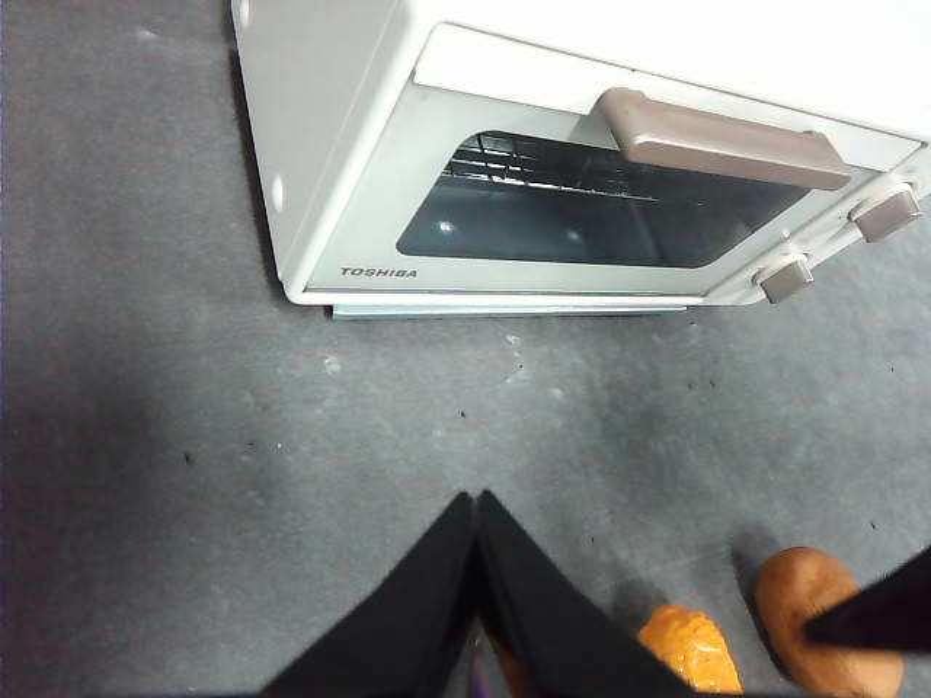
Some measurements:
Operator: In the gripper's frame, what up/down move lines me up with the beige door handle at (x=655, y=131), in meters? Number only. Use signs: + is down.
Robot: -0.061
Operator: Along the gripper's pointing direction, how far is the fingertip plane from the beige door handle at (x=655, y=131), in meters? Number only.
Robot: 0.148
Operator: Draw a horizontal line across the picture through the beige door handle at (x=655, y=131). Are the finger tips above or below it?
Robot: below
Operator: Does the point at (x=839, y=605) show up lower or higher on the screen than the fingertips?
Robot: lower
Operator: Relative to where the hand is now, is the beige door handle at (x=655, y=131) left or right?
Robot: right
